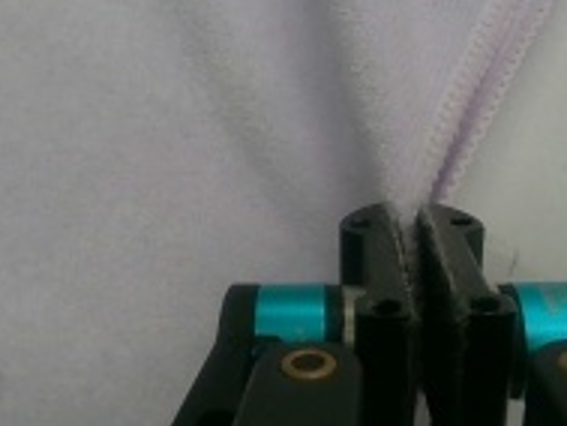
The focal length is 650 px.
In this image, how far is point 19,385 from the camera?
14.9cm

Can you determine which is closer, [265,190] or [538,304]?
[538,304]

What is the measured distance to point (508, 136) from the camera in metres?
0.115

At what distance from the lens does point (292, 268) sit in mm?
132

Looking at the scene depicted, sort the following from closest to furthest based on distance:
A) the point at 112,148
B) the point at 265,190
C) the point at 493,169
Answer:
the point at 493,169 → the point at 265,190 → the point at 112,148

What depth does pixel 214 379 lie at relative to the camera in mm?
75

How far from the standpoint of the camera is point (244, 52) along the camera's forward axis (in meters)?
0.156

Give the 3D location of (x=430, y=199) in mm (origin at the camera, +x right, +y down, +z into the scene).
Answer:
(27, -2, 118)

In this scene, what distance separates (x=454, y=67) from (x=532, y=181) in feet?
0.093

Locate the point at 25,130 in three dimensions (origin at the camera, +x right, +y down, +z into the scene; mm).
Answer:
(-64, -20, 169)

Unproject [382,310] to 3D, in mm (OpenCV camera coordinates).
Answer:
(12, 12, 80)

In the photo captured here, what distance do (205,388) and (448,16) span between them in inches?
3.94

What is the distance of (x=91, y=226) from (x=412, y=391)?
100mm

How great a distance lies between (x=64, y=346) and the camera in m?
0.150

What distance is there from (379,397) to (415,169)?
0.179 ft

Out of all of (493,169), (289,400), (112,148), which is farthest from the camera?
(112,148)

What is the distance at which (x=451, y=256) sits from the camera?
0.289ft

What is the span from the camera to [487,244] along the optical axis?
0.350 feet

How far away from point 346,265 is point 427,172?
0.108 feet

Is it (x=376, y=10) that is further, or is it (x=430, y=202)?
(x=376, y=10)

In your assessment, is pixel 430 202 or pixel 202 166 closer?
pixel 430 202

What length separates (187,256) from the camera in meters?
0.146
